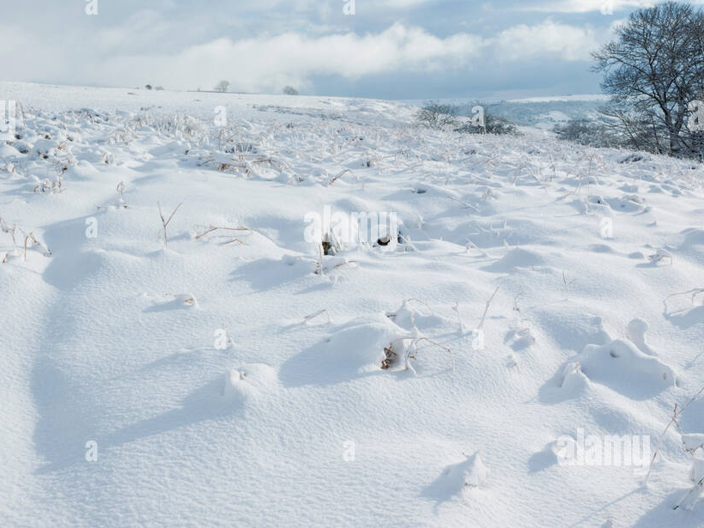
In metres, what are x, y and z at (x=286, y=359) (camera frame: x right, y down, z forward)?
(-0.28, 0.41, 2.41)

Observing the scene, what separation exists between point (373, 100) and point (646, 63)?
53.1ft

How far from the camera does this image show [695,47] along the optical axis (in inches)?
849

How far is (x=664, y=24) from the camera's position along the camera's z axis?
22095 mm

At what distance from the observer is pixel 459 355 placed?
2.53m

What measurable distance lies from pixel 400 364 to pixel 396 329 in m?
0.19

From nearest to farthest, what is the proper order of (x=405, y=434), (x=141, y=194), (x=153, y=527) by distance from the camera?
(x=153, y=527) < (x=405, y=434) < (x=141, y=194)

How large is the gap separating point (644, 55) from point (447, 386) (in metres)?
25.2

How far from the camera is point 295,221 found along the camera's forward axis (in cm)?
422

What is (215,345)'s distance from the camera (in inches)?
98.2

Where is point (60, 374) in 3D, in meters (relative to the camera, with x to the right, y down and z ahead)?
(-1.18, 0.45, 2.28)

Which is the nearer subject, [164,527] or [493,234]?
[164,527]

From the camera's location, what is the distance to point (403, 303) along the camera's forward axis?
2.91 m

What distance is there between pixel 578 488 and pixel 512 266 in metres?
2.16

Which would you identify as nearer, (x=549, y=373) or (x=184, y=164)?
(x=549, y=373)

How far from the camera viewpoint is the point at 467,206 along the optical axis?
16.8ft

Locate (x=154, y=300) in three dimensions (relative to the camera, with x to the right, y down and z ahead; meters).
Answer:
(-1.01, 0.19, 2.88)

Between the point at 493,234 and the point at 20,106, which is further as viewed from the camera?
the point at 20,106

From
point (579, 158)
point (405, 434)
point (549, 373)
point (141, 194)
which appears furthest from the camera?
point (579, 158)

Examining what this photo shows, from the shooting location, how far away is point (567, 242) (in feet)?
14.4

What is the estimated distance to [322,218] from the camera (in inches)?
170

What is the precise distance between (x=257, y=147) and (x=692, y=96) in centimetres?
2140

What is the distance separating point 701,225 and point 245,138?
17.4 ft
